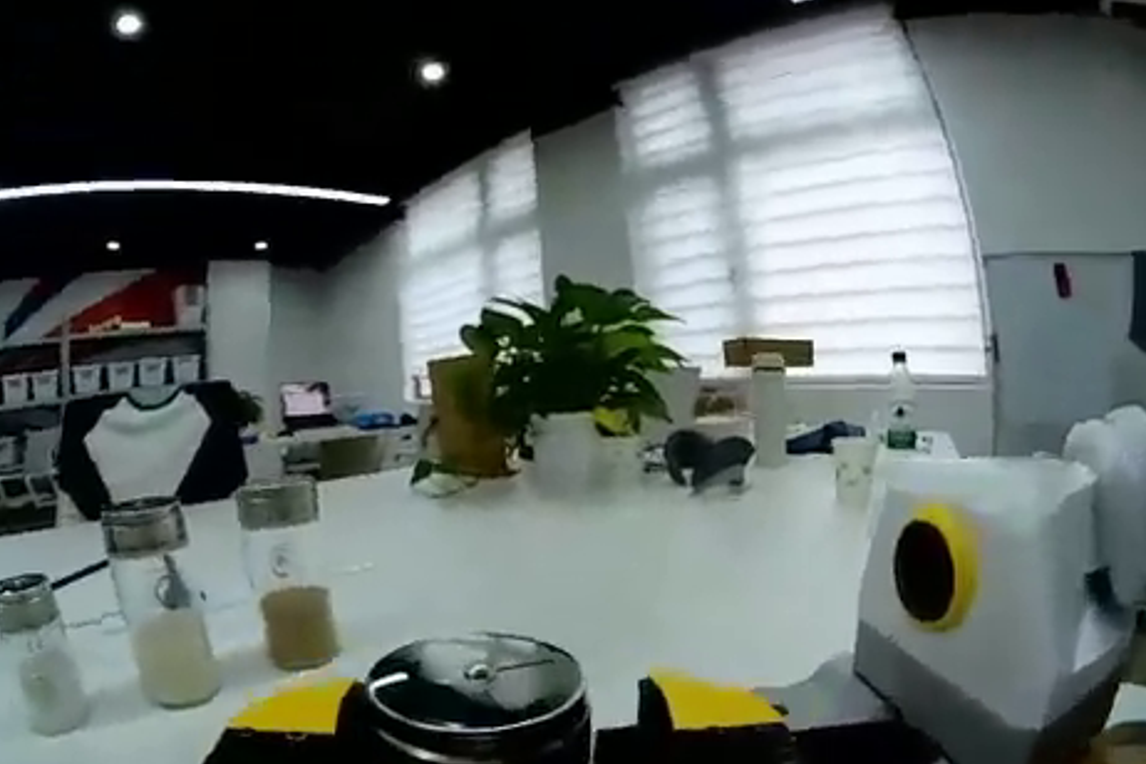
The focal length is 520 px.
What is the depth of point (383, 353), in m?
4.531
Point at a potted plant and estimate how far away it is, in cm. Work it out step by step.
Position in the image: (576, 360)
Opposite edges: (499, 429), (647, 300)
Size in the image = sqrt((647 - 499)^2 + (429 - 300)^2) = 196 px
Real size: about 33.5 cm
Depth = focal length * real size / size in the image = 520 * 33.5 / 196 = 88.9 cm
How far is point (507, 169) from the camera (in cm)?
313.6
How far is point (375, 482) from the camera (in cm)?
109.9
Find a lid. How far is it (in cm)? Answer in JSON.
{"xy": [269, 502], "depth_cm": 29.4}
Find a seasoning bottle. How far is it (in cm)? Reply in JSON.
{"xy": [147, 532], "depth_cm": 23.5}
